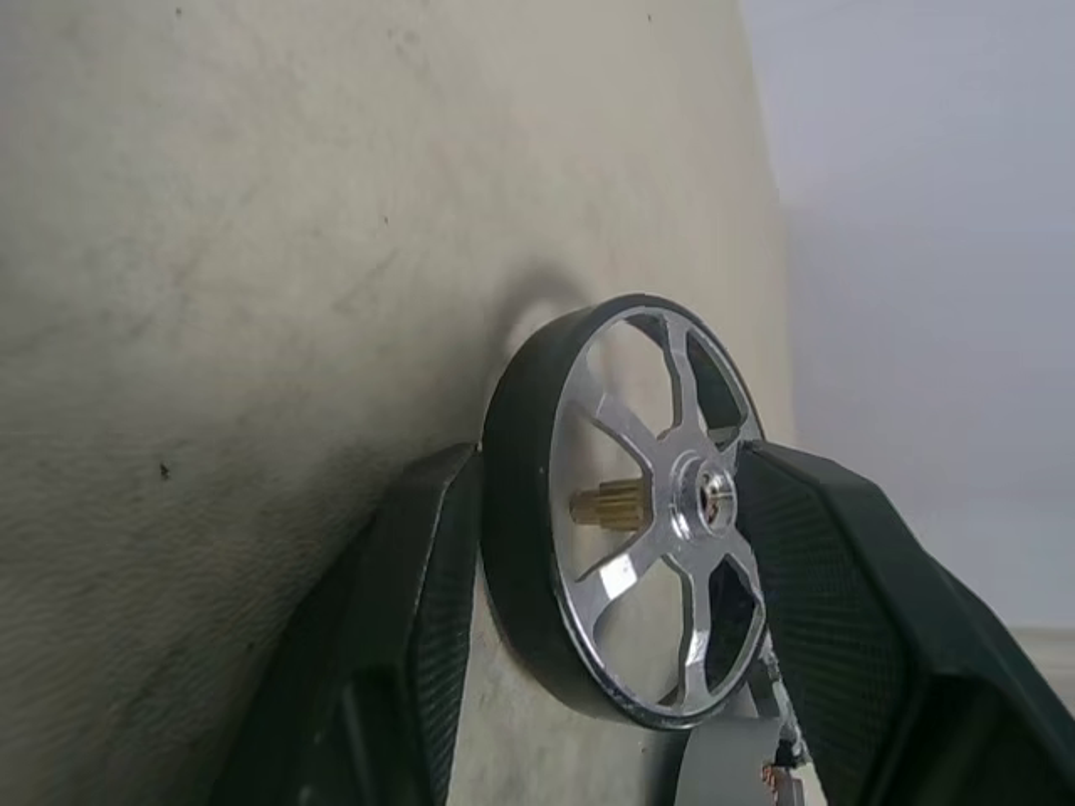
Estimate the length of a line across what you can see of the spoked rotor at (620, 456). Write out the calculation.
Physical size ~ 7.4 cm
Opposite edges: (616, 299), (627, 717)
Size in pixels = sqrt((627 - 616)**2 + (717 - 299)**2) = 418 px
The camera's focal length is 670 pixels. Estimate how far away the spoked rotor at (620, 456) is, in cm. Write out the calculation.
Depth = focal length * physical size / size in pixels = 670 * 7.4 / 418 = 11.9 cm
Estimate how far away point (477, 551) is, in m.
0.102
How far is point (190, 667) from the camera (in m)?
0.065
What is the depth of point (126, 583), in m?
0.062
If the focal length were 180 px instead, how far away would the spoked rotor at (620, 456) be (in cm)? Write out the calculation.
Depth = focal length * physical size / size in pixels = 180 * 7.4 / 418 = 3.2 cm
